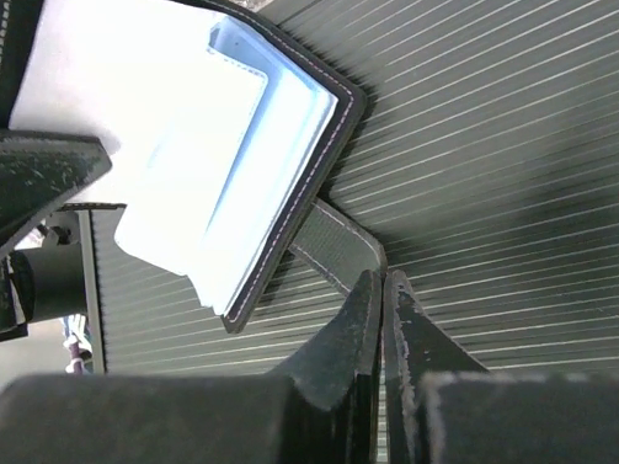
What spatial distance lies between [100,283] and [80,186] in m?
0.114

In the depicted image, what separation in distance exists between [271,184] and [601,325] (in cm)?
11.5

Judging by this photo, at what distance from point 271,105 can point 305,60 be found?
1.9 centimetres

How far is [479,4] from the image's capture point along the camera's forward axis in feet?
0.486

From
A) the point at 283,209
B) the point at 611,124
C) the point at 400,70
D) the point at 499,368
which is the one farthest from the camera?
the point at 283,209

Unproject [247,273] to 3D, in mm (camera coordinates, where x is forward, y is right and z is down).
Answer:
(200, -22, 15)

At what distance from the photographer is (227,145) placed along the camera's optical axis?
19.6cm

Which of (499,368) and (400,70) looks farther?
(400,70)

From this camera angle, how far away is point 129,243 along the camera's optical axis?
217 mm

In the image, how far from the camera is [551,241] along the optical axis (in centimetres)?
13.6

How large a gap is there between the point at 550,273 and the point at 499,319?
0.020 metres

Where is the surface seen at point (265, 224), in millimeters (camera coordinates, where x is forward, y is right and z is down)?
(193, -15, -3)

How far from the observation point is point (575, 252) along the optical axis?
0.431 ft

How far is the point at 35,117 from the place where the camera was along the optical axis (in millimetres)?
190

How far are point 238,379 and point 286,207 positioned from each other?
0.503 ft

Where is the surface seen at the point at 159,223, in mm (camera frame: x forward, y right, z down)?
(211, -56, -3)

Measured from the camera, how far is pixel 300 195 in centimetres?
18.4

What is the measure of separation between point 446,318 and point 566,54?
0.270 ft

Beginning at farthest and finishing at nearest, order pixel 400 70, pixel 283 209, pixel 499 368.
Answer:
1. pixel 283 209
2. pixel 400 70
3. pixel 499 368

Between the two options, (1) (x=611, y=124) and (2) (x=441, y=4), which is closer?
(1) (x=611, y=124)

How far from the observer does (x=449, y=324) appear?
158mm

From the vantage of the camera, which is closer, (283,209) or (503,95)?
(503,95)

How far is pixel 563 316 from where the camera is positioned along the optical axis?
134 mm
